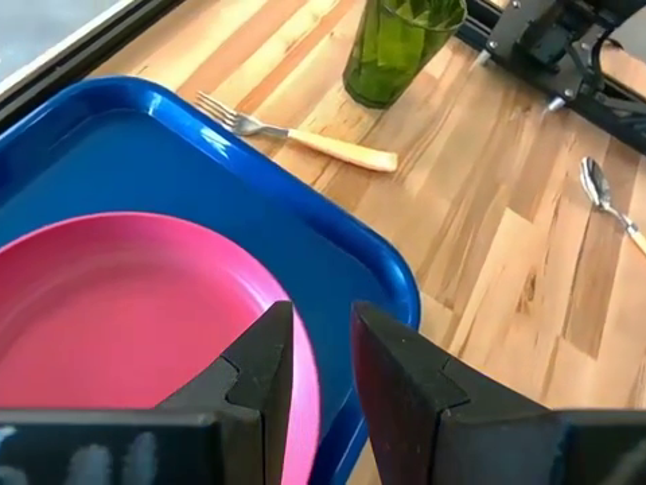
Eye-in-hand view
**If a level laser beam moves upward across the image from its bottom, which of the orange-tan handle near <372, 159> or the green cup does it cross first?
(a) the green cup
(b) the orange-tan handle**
b

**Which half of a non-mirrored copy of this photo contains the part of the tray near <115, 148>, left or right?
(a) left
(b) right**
a

